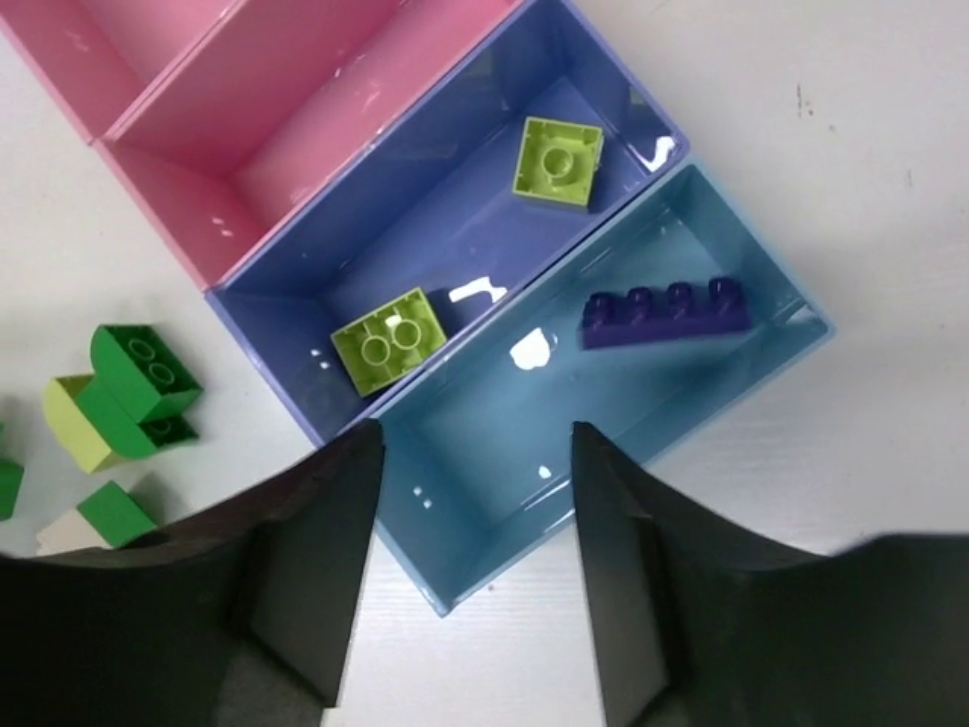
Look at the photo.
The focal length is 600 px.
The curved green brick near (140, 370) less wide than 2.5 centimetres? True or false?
False.
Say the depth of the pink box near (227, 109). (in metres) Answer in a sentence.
Looking through the camera, the pink box near (227, 109) is about 0.255 metres away.
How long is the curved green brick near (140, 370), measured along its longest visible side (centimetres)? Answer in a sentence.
The overall length of the curved green brick near (140, 370) works out to 5.4 centimetres.
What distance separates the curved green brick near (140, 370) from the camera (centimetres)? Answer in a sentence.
In this image, the depth of the curved green brick near (140, 370) is roughly 27.9 centimetres.
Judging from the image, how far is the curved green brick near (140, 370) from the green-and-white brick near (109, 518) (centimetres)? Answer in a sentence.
The straight-line distance between the curved green brick near (140, 370) and the green-and-white brick near (109, 518) is 7.5 centimetres.
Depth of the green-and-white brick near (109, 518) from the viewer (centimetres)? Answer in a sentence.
In camera coordinates, the green-and-white brick near (109, 518) has a depth of 28.5 centimetres.
